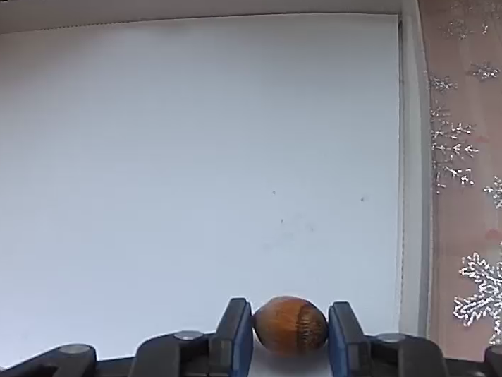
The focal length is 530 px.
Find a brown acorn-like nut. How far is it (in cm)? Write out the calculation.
Location: (290, 325)
Edges: (290, 296), (290, 356)
Size in pixels = 356 - 296 = 60 px
Physical size ≈ 1.7 cm
Depth = focal length * physical size / size in pixels = 530 * 1.7 / 60 = 15.0 cm
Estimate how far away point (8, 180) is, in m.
0.23
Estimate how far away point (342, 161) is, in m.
0.22
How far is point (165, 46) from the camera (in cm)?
27.6
